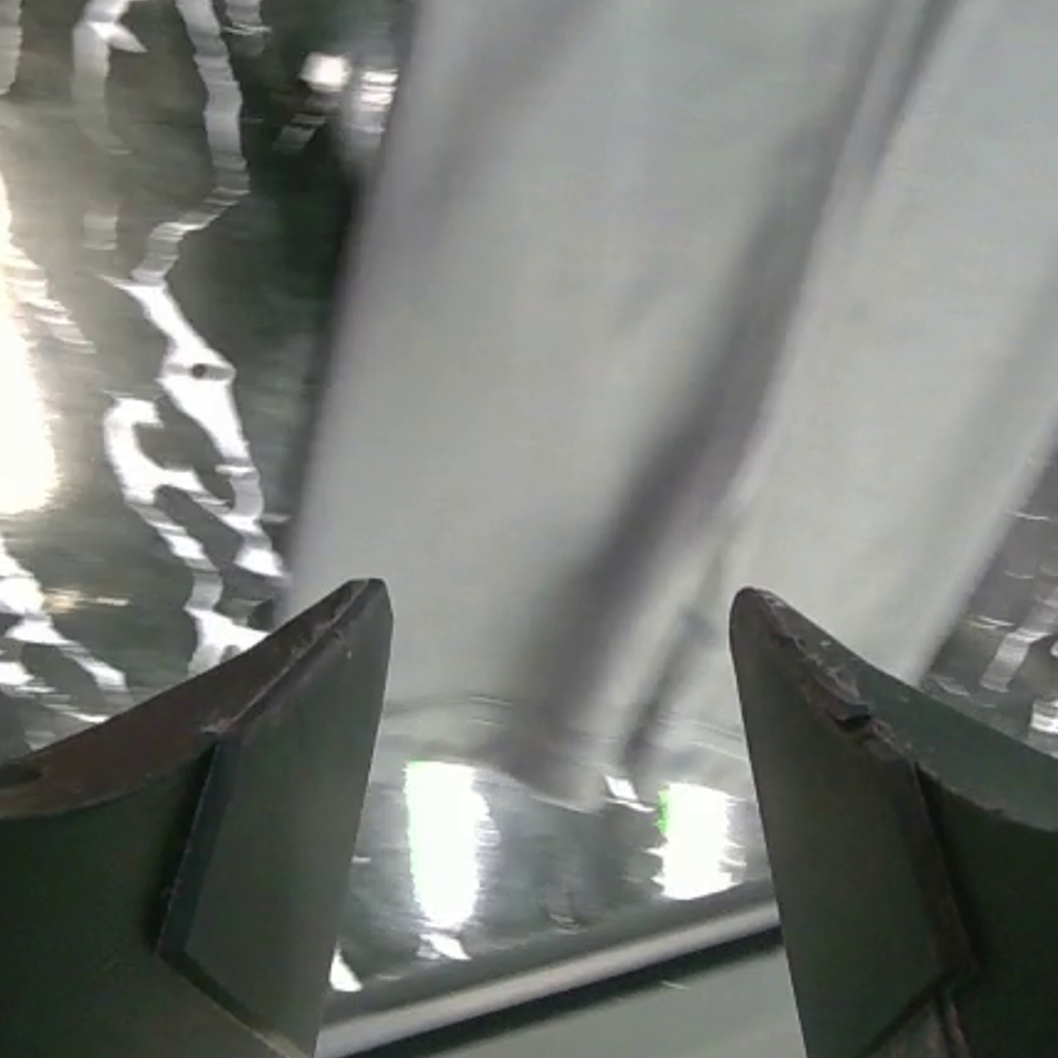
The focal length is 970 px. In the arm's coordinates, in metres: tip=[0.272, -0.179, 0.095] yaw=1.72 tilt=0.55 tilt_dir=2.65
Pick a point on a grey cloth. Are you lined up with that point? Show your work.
Grey cloth: at (774, 186)
Where the gripper would land: (434, 421)
Gap right in the picture ≈ 0.083 m
Gap up in the picture ≈ 0.050 m
Picture right, in the arm's axes = (cos(yaw), sin(yaw)) = (cos(1.72), sin(1.72)) = (-0.149, 0.989)
Picture up, in the arm's axes = (-sin(yaw), cos(yaw)) = (-0.989, -0.149)
Move = gap right × picture right + gap up × picture up = 0.083 × (-0.149, 0.989) + 0.050 × (-0.989, -0.149) = (-0.062, 0.075) m
Goal = tip + move = (0.272, -0.179) + (-0.062, 0.075) = (0.210, -0.104) m
Distance to move = √((-0.062)² + 0.075²) = 0.097 m
Lined up (within 0.02 m)? 0.097 ≥ 0.02, so no
